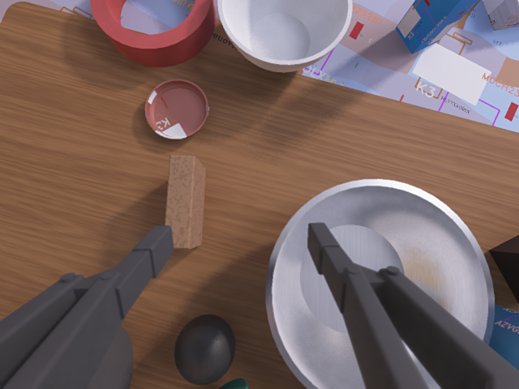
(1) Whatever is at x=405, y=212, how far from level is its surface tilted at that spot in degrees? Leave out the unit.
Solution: 60
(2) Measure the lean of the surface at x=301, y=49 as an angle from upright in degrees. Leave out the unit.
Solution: 90
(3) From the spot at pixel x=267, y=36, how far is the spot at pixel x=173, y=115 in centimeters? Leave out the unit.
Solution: 11.3
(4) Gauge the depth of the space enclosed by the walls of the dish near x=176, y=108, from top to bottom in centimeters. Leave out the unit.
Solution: 0.7
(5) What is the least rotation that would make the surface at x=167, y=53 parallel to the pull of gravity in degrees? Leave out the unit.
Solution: 0
